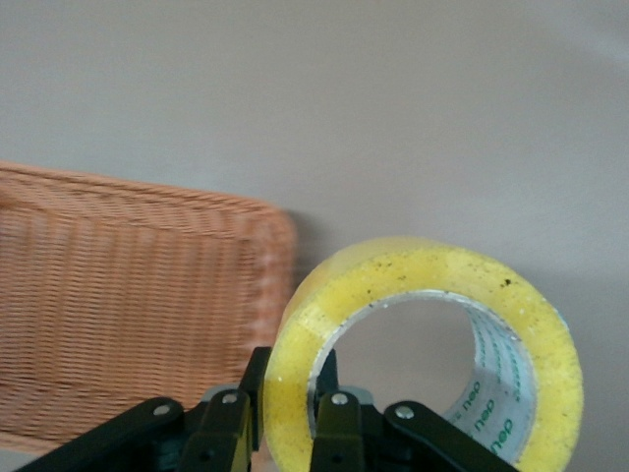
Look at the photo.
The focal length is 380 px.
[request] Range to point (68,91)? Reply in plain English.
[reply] Point (68,91) sits about 38.2 cm away.
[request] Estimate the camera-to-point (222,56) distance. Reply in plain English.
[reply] The depth is 37.5 cm.
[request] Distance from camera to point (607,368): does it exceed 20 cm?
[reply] Yes.
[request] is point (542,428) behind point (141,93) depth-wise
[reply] No.
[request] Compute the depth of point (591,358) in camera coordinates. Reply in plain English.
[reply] 36.1 cm from the camera.
